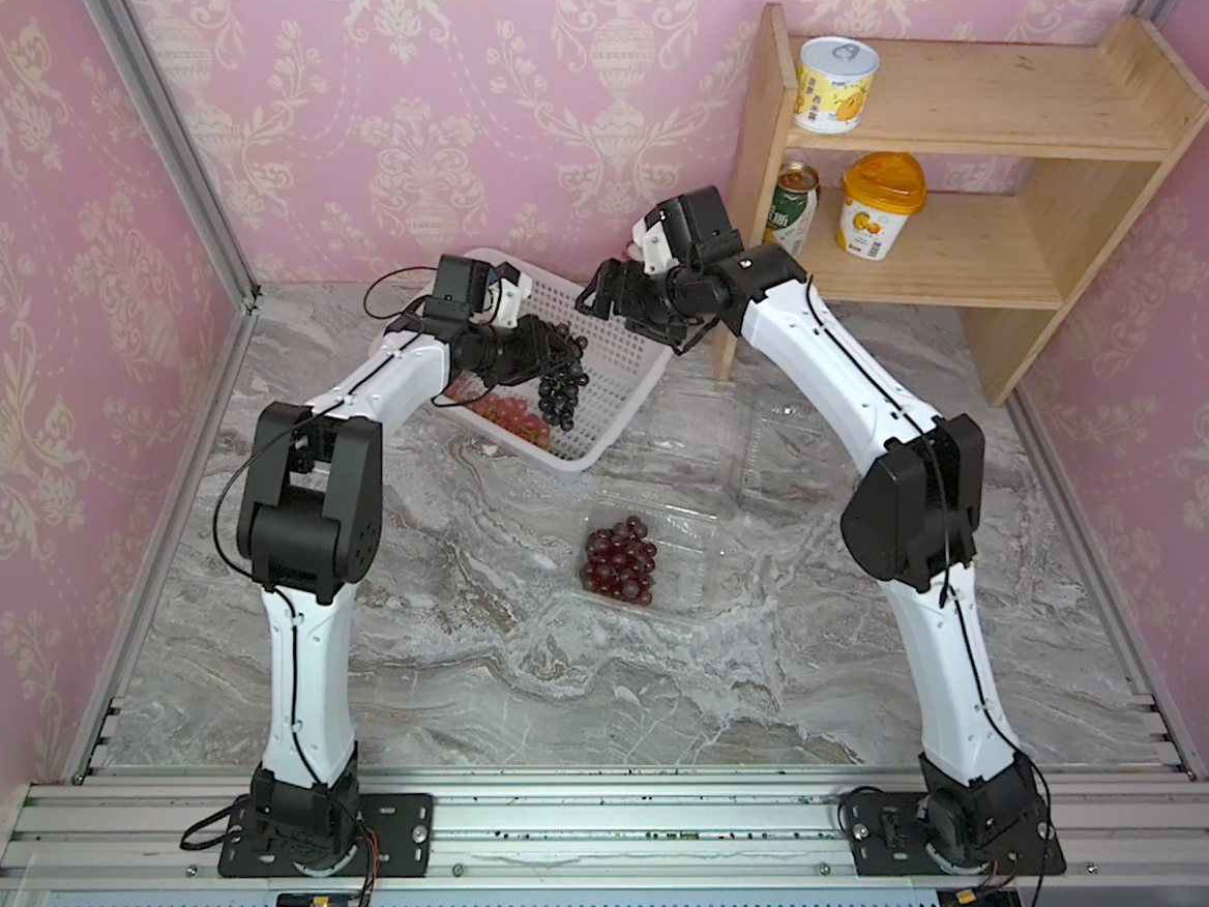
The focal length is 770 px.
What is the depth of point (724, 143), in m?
1.042
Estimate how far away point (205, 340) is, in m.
1.163
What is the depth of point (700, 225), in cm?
74.3
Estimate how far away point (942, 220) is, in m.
1.016
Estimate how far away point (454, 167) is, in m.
1.090
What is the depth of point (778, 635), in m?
0.884
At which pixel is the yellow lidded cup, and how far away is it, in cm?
(881, 191), 89.6 cm
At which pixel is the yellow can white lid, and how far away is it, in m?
(834, 82), 0.732 m
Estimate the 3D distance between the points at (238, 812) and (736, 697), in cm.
52.4
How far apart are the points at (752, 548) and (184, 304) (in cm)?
84.4
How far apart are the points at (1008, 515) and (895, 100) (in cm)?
54.4
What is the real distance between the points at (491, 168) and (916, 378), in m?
0.686
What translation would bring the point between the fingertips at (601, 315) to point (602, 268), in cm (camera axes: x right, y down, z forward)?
-0.2, -4.6, -8.5
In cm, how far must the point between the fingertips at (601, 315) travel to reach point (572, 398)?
11.9
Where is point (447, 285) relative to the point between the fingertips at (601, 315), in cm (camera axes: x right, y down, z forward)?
-17.0, -2.6, -10.7
